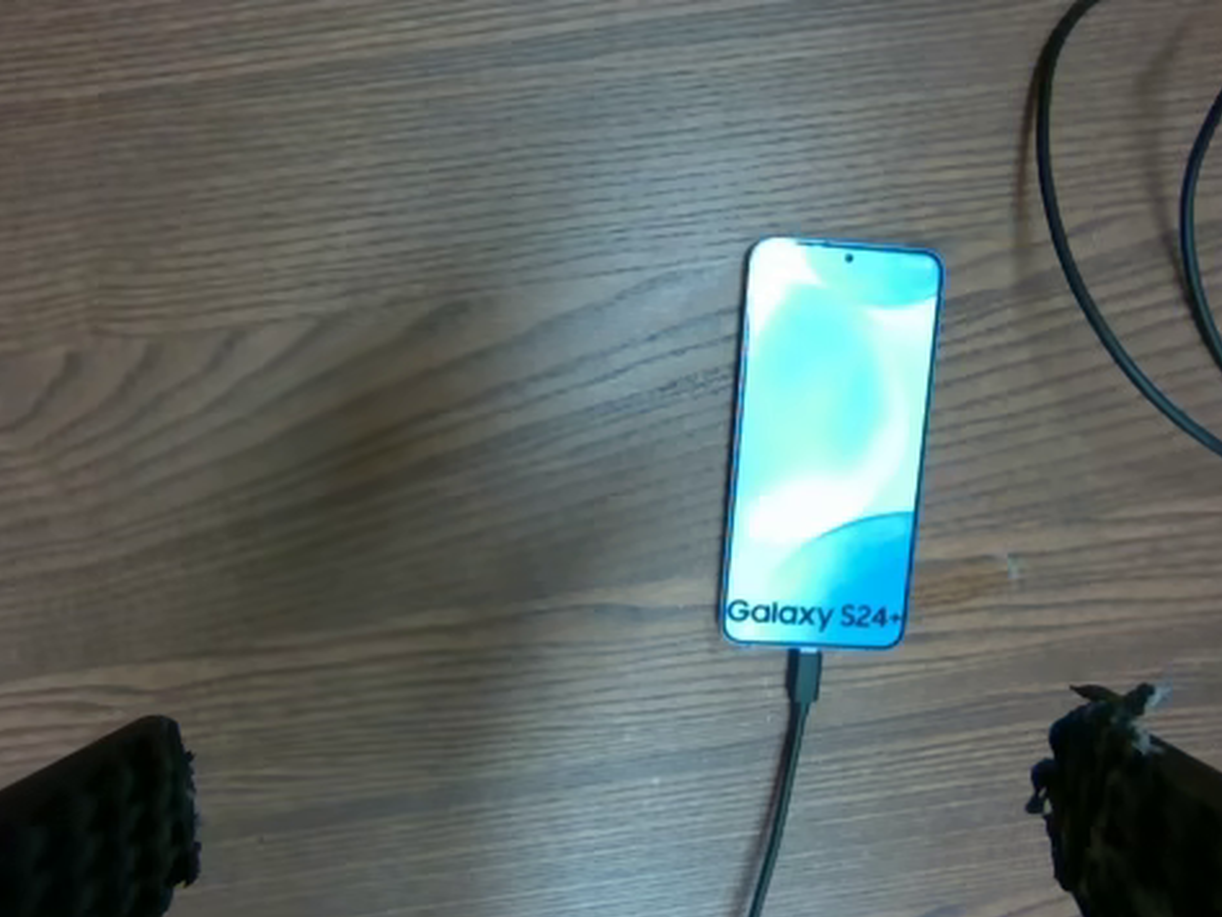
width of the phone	3 inches
